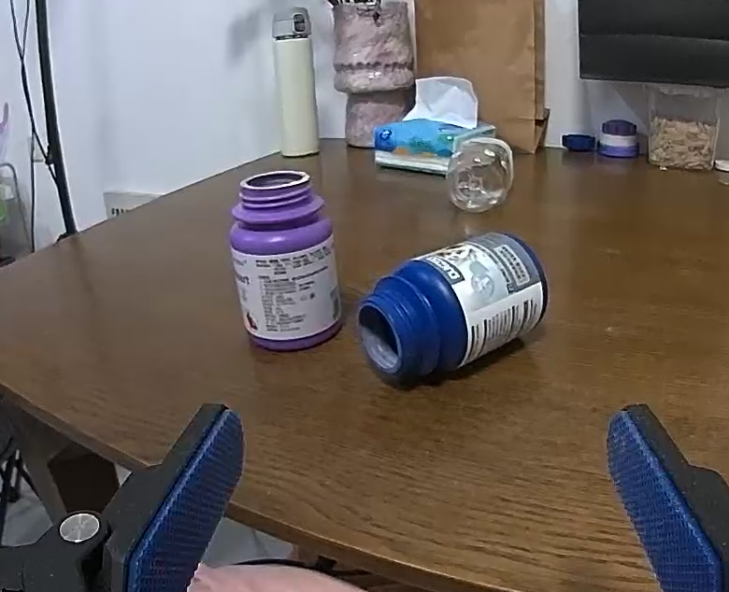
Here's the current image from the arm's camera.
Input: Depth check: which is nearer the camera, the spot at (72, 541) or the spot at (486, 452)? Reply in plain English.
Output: For the spot at (72, 541) versus the spot at (486, 452), closer to the camera is the spot at (72, 541).
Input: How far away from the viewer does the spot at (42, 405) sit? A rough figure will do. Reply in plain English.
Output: The depth of the spot at (42, 405) is 31 cm.
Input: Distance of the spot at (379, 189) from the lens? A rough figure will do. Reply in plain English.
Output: From where the picture was taken, the spot at (379, 189) is about 68 cm away.
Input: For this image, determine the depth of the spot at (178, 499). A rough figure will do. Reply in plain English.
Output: From the lens, the spot at (178, 499) is about 9 cm away.
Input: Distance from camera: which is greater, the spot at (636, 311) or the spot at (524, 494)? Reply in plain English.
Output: Between the spot at (636, 311) and the spot at (524, 494), the greater distance from the camera belongs to the spot at (636, 311).
